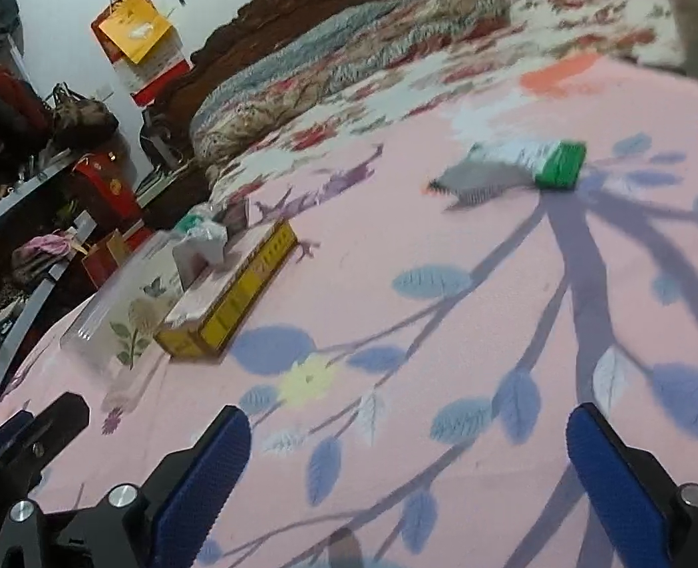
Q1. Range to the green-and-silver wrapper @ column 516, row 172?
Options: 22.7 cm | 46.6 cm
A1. 22.7 cm

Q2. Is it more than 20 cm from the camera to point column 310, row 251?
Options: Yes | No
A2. Yes

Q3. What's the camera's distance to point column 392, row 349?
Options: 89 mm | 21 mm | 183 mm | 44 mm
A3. 183 mm

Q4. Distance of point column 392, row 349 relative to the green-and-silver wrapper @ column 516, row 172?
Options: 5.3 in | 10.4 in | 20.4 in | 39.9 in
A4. 5.3 in

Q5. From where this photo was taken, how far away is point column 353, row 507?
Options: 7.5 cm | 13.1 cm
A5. 13.1 cm

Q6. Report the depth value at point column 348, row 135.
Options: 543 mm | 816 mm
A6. 816 mm

